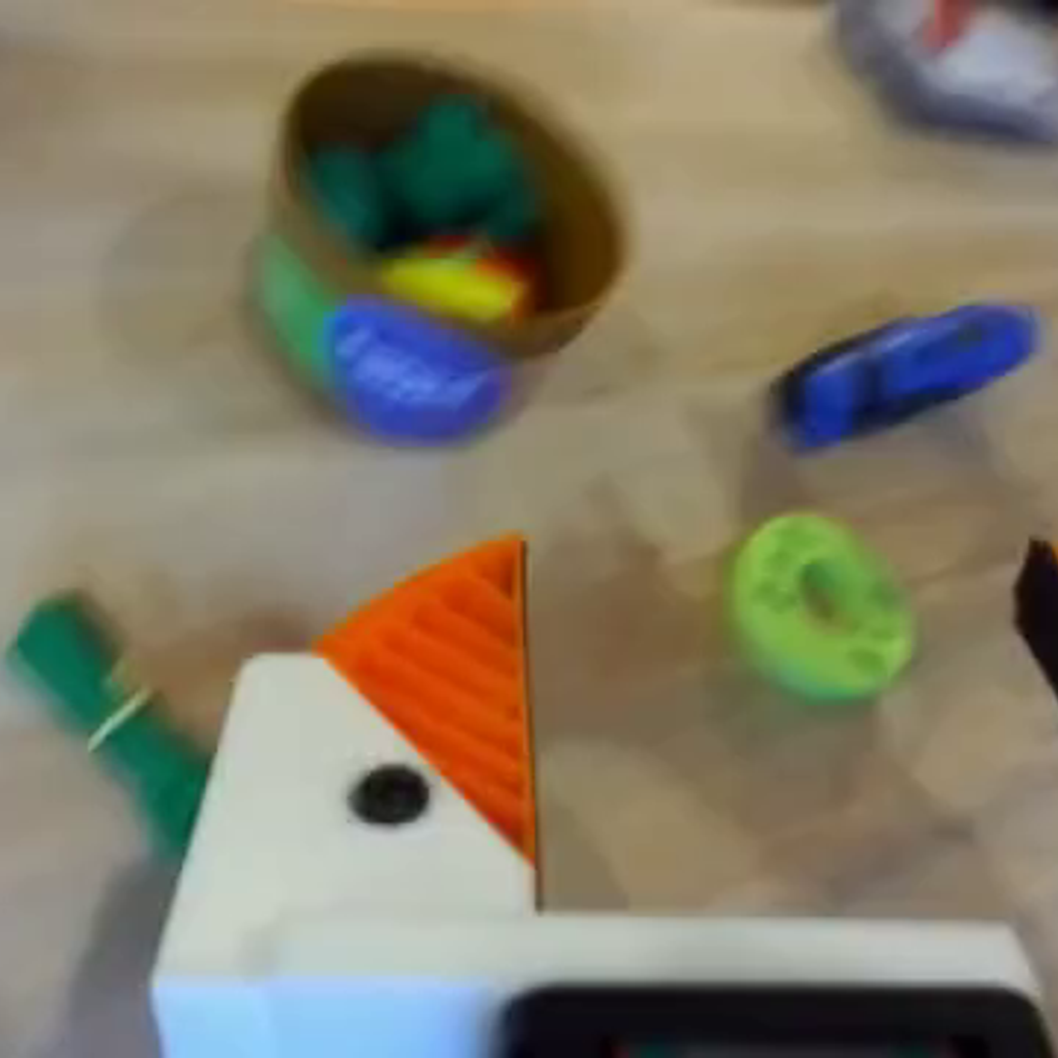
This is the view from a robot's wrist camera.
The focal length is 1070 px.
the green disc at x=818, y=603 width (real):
3.5in.
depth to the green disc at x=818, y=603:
19.5in.
